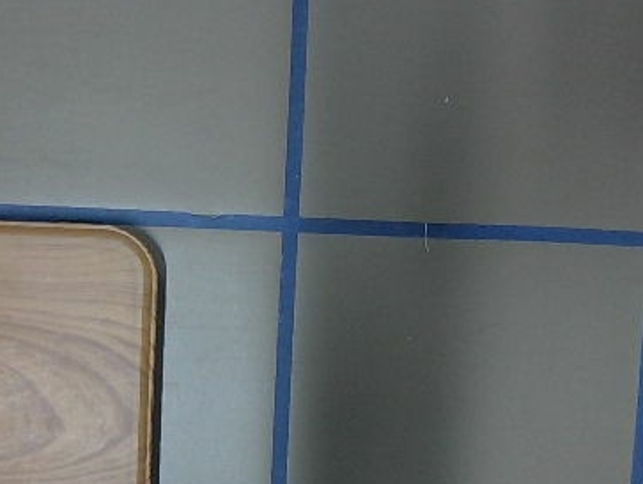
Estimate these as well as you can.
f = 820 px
[request] From where this photo was taken, how far away is the point at x=0, y=25 (millimeters)? Answer in JSON.
[reply] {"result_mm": 510}
[request] Guess how far the point at x=213, y=192 is from the lens. Measure in millimeters. Answer in JSON.
[reply] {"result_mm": 523}
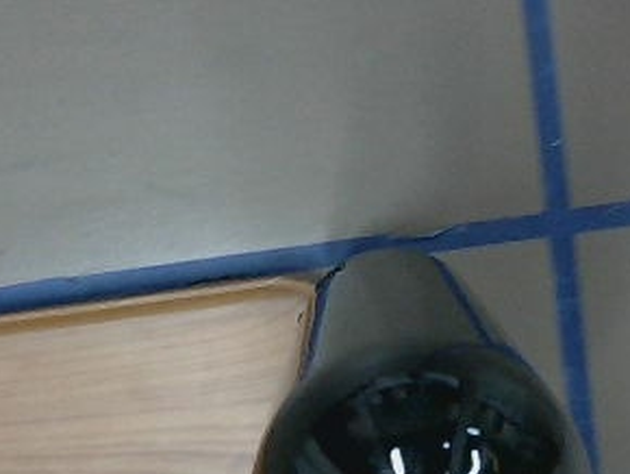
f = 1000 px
[request] From where this photo was taken, how far away is the point at x=18, y=38 (millimeters)? Answer in JSON.
[reply] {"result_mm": 395}
[request] Guess how far the point at x=337, y=444 is from the lens. Measure in millimeters. Answer in JSON.
[reply] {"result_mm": 202}
